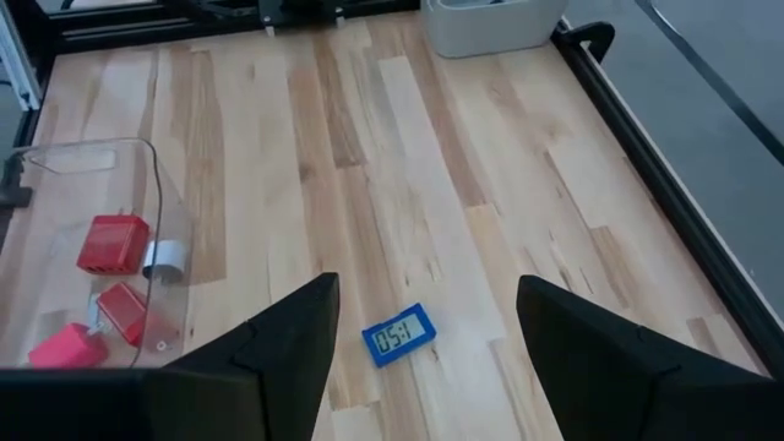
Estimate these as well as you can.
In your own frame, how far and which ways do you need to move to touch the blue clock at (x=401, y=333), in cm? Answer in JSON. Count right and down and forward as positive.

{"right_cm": -0.3, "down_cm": 16.8, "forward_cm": 21.2}

